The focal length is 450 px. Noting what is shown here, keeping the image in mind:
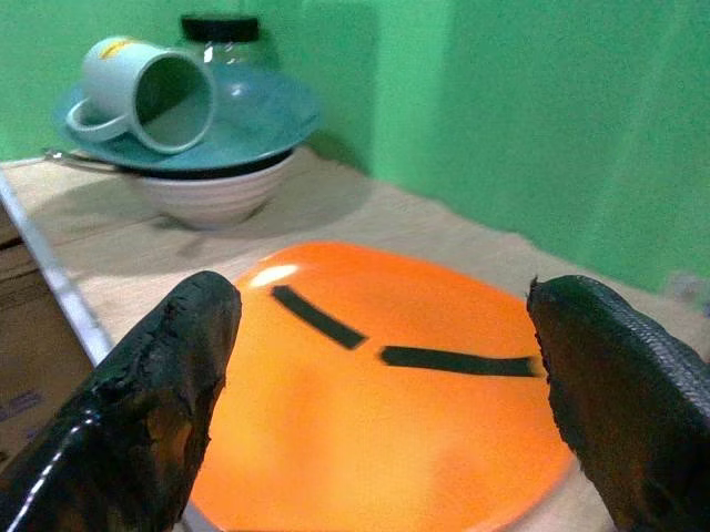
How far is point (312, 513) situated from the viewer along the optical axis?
0.183 meters

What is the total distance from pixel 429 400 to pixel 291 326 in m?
0.093

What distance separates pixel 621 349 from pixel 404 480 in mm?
153

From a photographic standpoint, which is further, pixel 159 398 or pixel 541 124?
pixel 541 124

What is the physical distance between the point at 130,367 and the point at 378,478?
0.163 metres

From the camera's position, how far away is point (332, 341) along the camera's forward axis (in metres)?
0.264

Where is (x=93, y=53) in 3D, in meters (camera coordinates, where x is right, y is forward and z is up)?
(-0.196, 0.333, 0.155)

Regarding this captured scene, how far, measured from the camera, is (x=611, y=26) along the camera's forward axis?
28.4 centimetres

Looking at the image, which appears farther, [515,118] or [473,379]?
[515,118]

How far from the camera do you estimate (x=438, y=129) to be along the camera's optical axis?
41.0 cm

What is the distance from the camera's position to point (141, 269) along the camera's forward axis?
0.320 m

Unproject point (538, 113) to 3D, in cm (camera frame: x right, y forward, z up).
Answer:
(13.7, 33.6, 11.1)

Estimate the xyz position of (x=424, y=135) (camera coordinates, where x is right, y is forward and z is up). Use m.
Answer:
(0.065, 0.425, 0.119)

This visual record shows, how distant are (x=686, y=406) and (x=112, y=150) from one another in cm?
36.8

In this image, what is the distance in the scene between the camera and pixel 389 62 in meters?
0.426

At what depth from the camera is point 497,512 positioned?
0.179 metres

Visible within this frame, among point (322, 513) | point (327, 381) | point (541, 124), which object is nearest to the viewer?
point (322, 513)

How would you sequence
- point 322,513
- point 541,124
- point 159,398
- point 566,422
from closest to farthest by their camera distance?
1. point 159,398
2. point 566,422
3. point 322,513
4. point 541,124

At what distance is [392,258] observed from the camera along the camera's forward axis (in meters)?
0.325

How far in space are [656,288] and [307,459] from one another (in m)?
0.270

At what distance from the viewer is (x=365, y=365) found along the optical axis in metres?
0.251

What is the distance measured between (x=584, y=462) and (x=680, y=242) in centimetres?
28.2

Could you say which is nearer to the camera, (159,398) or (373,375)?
(159,398)
